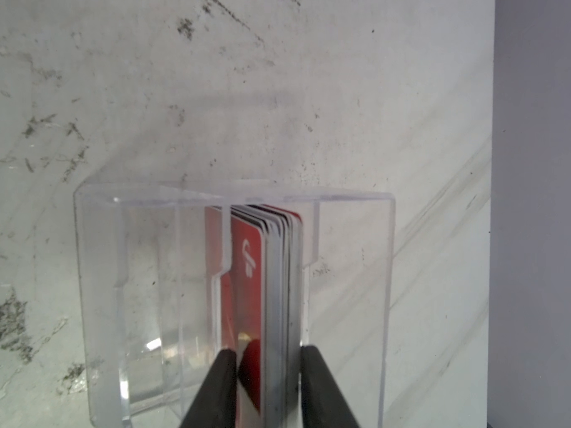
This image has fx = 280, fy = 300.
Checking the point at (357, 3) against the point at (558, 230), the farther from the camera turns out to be the point at (558, 230).
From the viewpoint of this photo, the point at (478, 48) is 24 cm away.
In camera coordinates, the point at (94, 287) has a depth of 12 cm.
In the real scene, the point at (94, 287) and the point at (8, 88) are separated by 8 cm, point to point.
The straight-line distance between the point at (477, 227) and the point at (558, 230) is 10 cm.
